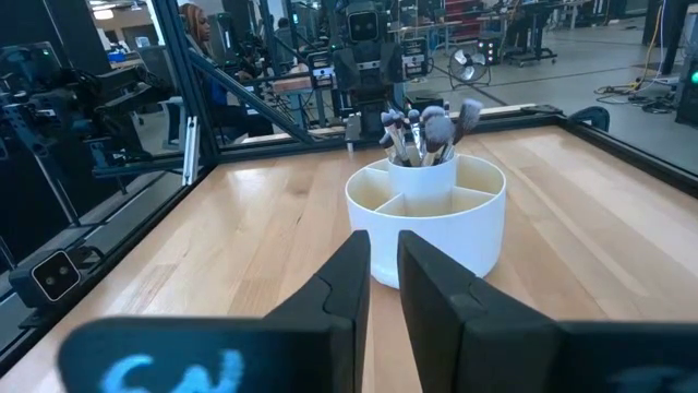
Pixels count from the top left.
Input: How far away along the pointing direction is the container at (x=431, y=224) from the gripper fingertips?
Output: 0.161 metres
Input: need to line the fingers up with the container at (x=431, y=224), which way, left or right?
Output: right
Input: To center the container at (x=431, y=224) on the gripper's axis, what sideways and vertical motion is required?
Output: right 0.056 metres, down 0.064 metres
